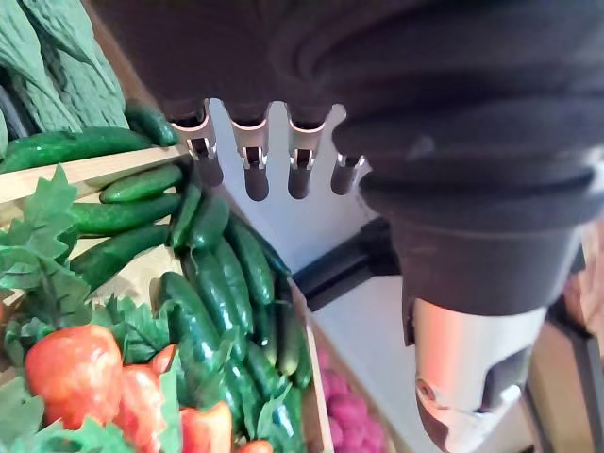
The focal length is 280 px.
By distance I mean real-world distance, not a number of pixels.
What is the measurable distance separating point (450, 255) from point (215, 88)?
76 mm

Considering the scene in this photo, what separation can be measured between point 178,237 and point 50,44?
0.754 feet

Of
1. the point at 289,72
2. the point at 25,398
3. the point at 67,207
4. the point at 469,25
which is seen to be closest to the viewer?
the point at 469,25

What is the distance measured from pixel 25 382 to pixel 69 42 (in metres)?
0.281

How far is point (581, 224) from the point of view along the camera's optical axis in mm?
63

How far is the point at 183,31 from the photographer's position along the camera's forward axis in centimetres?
6.1

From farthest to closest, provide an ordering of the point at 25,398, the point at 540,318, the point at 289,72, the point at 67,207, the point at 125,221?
the point at 125,221
the point at 67,207
the point at 25,398
the point at 540,318
the point at 289,72

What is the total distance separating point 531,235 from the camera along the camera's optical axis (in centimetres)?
6.2

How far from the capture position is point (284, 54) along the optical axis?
0.060 metres

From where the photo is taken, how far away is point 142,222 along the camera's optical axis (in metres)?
0.363

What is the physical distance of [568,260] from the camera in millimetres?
73

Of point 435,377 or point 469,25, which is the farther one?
point 435,377

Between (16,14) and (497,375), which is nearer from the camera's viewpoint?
(497,375)

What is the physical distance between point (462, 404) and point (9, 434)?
18.9 centimetres

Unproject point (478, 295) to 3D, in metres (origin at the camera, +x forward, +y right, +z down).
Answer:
(0.079, 0.047, 0.017)

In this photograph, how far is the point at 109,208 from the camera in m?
0.320

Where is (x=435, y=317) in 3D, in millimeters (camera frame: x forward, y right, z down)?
(91, 41, 26)

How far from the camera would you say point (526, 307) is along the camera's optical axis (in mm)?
79

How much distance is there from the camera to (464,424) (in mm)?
120

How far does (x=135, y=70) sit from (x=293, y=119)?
2.82 inches

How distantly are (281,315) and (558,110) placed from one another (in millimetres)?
477

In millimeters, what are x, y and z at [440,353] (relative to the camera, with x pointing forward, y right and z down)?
(103, 47, 43)
